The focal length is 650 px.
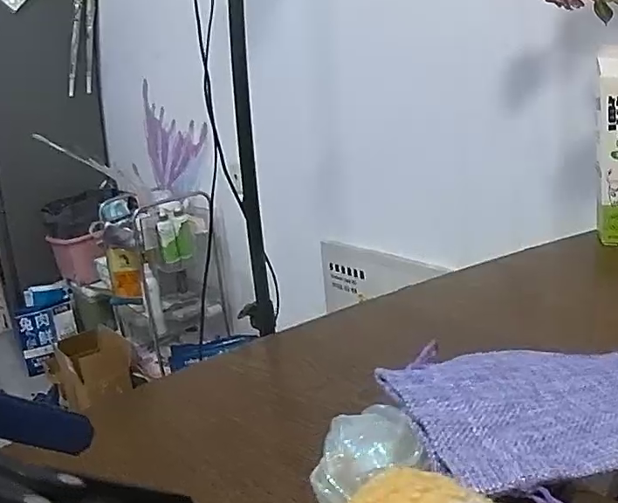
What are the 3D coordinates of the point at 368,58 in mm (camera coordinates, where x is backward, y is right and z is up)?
(-1231, 101, 381)

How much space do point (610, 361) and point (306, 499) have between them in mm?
162

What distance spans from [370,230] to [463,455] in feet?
3.730

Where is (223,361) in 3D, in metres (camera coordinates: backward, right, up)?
(-0.474, -0.064, -0.078)

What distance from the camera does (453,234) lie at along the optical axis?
113.0 centimetres

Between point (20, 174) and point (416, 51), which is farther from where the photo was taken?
point (20, 174)

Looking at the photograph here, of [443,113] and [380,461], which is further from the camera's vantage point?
[443,113]

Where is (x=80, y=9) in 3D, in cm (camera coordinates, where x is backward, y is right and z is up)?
(-258.3, -101.6, 109.1)

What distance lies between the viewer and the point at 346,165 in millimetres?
1356

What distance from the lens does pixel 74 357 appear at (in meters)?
2.008

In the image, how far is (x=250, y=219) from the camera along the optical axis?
96.2cm

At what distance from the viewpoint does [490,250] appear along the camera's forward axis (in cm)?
106.1

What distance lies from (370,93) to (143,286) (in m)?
0.955

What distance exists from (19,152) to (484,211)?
7.122 ft

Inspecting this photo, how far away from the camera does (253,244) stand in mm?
969

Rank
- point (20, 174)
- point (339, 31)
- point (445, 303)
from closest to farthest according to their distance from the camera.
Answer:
point (445, 303) < point (339, 31) < point (20, 174)

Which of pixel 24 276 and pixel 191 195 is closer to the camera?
pixel 191 195

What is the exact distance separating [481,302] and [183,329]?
1520 millimetres

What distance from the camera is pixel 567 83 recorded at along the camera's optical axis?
34.25 inches

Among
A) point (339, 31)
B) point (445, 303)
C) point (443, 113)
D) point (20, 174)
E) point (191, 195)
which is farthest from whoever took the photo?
point (20, 174)

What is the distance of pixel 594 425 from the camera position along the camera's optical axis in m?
0.218

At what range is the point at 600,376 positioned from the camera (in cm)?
26.3

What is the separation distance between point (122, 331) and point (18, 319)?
735 millimetres
